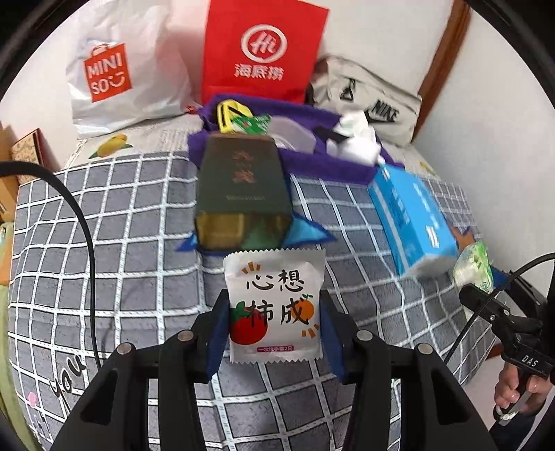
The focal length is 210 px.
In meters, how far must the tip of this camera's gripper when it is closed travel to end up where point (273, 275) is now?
0.02

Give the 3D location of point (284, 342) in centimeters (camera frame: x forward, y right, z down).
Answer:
(10.0, 0.5, 5.2)

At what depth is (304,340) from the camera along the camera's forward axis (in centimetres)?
10.1

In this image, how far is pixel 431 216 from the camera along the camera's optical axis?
0.22 metres

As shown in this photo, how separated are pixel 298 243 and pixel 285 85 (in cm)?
35.8

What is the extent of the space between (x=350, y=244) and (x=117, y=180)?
0.30 metres

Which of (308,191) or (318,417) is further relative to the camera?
(308,191)

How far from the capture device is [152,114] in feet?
0.95

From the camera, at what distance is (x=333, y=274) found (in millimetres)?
207

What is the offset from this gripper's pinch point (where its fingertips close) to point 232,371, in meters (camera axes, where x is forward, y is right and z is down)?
(0.011, -0.032, 0.067)

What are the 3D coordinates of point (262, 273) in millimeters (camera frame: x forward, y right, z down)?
(114, -6, 18)

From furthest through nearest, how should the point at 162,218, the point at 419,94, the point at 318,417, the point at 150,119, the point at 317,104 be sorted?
the point at 419,94 > the point at 317,104 > the point at 150,119 > the point at 162,218 > the point at 318,417

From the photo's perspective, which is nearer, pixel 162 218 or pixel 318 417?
pixel 318 417

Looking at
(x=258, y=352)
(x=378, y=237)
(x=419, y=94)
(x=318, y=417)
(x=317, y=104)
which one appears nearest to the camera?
(x=258, y=352)

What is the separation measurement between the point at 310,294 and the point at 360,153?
0.27 m

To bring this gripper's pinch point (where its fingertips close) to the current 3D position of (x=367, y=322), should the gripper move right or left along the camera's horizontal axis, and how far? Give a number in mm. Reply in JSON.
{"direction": "right", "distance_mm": 93}

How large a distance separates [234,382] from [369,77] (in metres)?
0.60

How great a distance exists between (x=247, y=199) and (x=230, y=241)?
0.149 feet

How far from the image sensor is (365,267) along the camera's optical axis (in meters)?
0.22

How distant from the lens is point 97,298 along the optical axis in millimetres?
143

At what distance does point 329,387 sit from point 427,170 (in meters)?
0.58

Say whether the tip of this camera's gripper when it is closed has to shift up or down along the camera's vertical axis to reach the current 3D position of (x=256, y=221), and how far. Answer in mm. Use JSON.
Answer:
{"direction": "up", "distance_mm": 50}

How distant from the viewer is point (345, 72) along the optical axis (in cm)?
35.6

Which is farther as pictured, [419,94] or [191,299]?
[419,94]

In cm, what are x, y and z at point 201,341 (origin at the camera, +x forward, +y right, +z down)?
(7.2, -2.8, 3.8)

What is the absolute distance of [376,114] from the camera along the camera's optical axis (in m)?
0.41

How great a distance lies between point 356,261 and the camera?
0.745 ft
